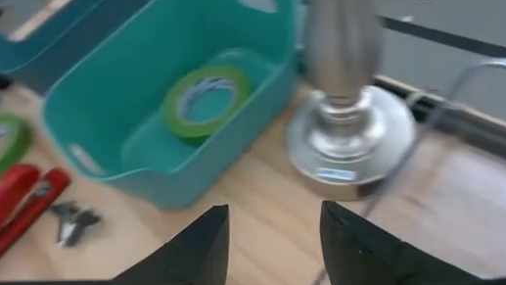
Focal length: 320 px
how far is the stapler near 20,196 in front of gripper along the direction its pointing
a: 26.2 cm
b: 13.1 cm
a
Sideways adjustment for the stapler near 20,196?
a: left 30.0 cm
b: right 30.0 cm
a
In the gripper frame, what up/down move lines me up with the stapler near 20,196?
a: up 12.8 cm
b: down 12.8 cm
b
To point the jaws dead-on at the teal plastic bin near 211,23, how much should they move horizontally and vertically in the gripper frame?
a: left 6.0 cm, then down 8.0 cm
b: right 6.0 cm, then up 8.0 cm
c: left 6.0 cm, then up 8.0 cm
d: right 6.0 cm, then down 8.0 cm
c
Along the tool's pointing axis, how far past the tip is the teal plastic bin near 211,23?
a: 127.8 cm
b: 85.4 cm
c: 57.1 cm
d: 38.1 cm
d
